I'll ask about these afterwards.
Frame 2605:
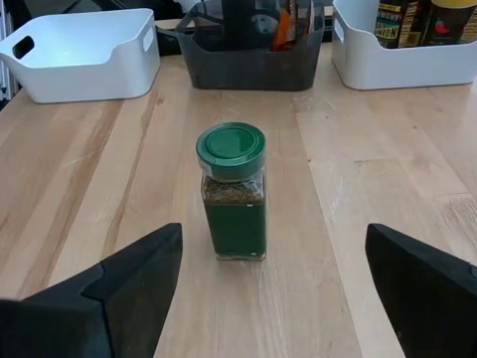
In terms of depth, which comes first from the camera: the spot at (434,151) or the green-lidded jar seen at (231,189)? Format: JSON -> {"result": "green-lidded jar seen at (231,189)"}
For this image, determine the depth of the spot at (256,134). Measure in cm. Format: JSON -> {"result_cm": 20.8}
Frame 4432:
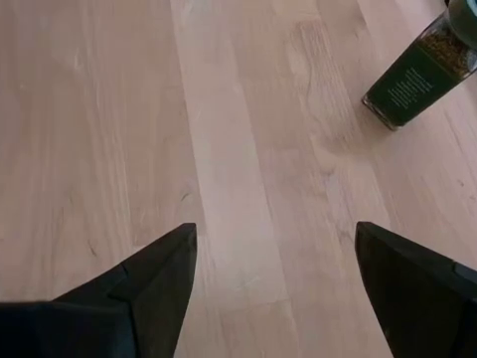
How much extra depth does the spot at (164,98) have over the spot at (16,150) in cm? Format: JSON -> {"result_cm": 3.3}
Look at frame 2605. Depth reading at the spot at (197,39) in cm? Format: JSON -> {"result_cm": 45.5}
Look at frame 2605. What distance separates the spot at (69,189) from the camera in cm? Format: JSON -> {"result_cm": 34.0}
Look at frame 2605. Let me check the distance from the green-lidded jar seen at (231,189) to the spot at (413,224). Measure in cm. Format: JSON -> {"result_cm": 17.4}
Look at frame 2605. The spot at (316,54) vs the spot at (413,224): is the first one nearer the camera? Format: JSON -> {"result": false}
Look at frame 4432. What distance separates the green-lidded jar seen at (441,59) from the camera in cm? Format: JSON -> {"result_cm": 20.7}
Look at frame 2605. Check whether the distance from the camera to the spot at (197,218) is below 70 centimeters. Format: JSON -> {"result": true}
